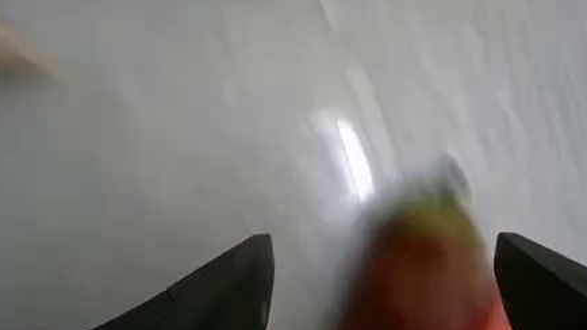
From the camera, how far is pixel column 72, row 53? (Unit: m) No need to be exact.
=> 0.19 metres
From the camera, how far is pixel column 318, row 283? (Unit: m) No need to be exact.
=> 0.19 metres
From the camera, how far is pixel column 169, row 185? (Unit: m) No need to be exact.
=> 0.19 metres
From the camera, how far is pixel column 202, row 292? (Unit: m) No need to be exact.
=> 0.07 metres
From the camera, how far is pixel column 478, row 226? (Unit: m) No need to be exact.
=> 0.20 metres
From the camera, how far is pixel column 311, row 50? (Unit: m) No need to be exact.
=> 0.20 metres
